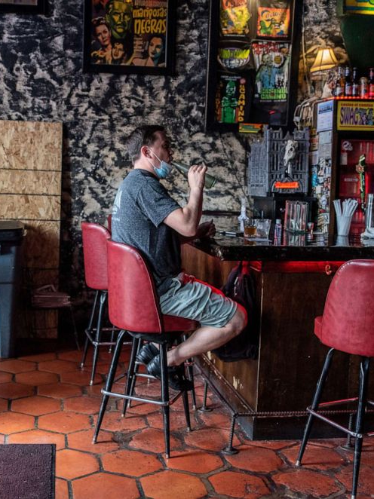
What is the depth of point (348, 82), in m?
5.508
